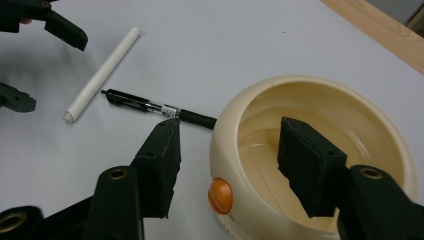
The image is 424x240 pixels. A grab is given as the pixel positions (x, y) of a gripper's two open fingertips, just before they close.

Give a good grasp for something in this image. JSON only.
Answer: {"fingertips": [[95, 68], [119, 75]]}

